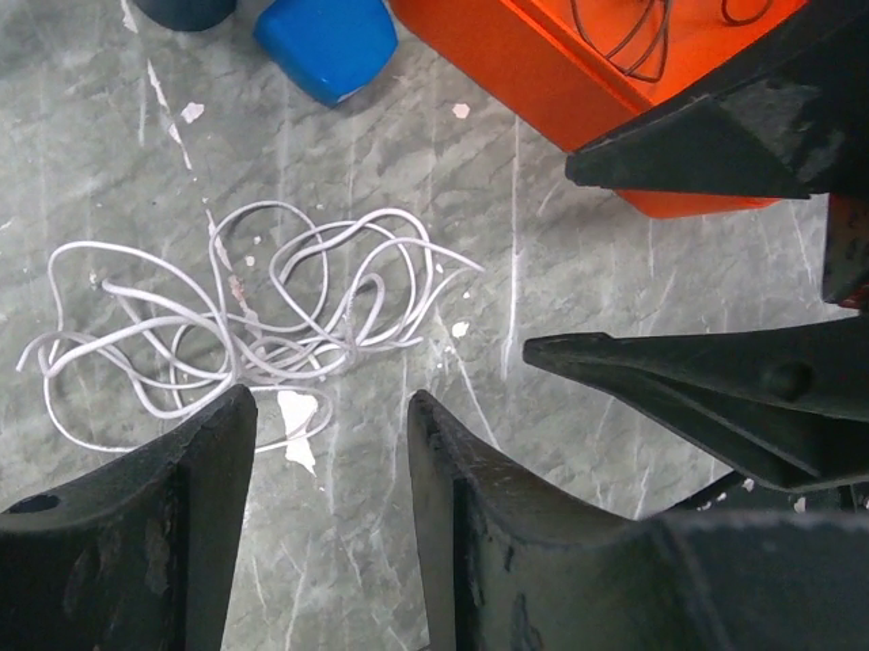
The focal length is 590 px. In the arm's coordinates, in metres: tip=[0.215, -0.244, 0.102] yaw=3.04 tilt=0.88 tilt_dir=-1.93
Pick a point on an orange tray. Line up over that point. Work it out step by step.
Orange tray: at (509, 41)
Spot straight below the gripper: (270, 360)
Error right in the picture ≈ 0.081 m
Error up in the picture ≈ 0.122 m
Picture right, in the arm's axes = (cos(yaw), sin(yaw)) = (cos(3.04), sin(3.04)) = (-0.995, 0.101)
Picture up, in the arm's axes = (-sin(yaw), cos(yaw)) = (-0.101, -0.995)
Move = error right × picture right + error up × picture up = 0.081 × (-0.995, 0.101) + 0.122 × (-0.101, -0.995) = (-0.093, -0.113) m
New position = tip + move = (0.215, -0.244) + (-0.093, -0.113) = (0.122, -0.357) m
Distance to move = √((-0.093)² + (-0.113)²) = 0.146 m
Already lined up (within 0.02 m)? 0.146 ≥ 0.02, so no
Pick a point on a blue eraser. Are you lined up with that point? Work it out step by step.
Blue eraser: at (329, 40)
Spot straight below the gripper: (270, 360)
Error right in the picture ≈ 0.017 m
Error up in the picture ≈ 0.120 m
Picture right, in the arm's axes = (cos(yaw), sin(yaw)) = (cos(3.04), sin(3.04)) = (-0.995, 0.101)
Picture up, in the arm's axes = (-sin(yaw), cos(yaw)) = (-0.101, -0.995)
Move = error right × picture right + error up × picture up = 0.017 × (-0.995, 0.101) + 0.120 × (-0.101, -0.995) = (-0.029, -0.118) m
New position = tip + move = (0.215, -0.244) + (-0.029, -0.118) = (0.186, -0.362) m
Distance to move = √((-0.029)² + (-0.118)²) = 0.122 m
Lined up (within 0.02 m)? 0.122 ≥ 0.02, so no
